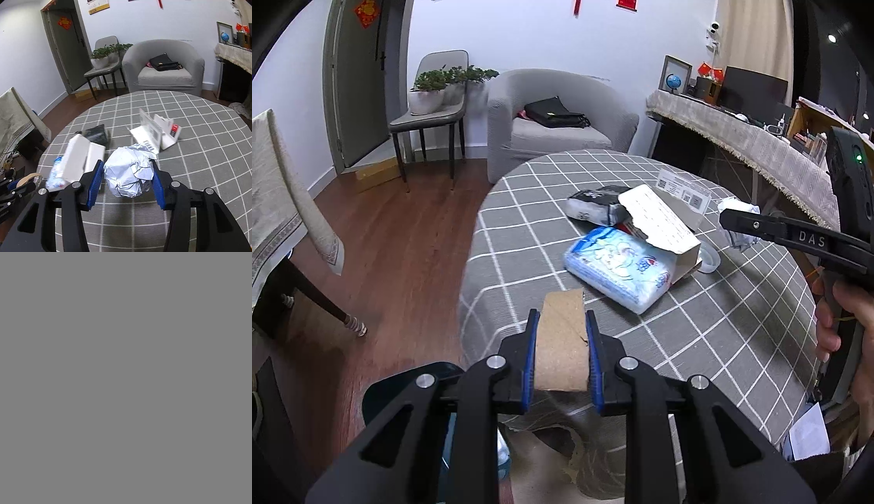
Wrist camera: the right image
### the camera and the brown cardboard tube seen at (562, 341) less than 300 mm apart?
yep

### distance camera the blue tissue pack seen at (618, 272)
In millimetres, please. Digits only.
158

### How much more distant from the viewpoint is the spot at pixel (536, 55) than the round table seen at (524, 248)? In millimetres, please. Digits only.
915

### Give me the depth of the torn white carton seen at (660, 221). In millimetres, please. Digits only.
168

### I'm wondering how far the brown cardboard tube seen at (562, 341) is from the round table seen at (524, 248). In millimetres, please. Digits only.
110

### What is the depth separation between the spot at pixel (511, 341) and the black-and-white packet seen at (594, 203), the farther of the two? In millimetres, please. Digits only.
112

